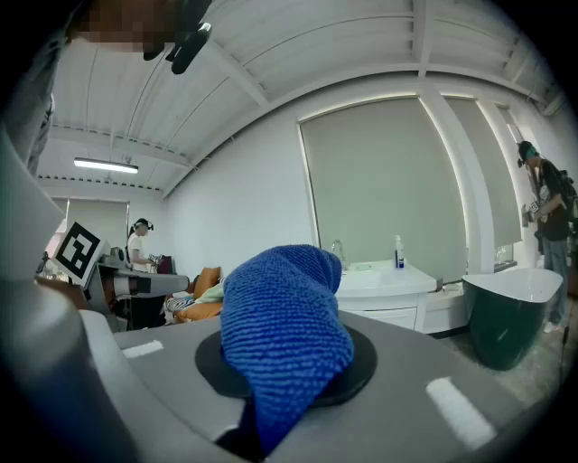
Where in the image can you see any cloth? If it isn't there, say "can't see it".
(284,340)
depth from camera for pixel (378,255)
Use m. Number only.
1.11
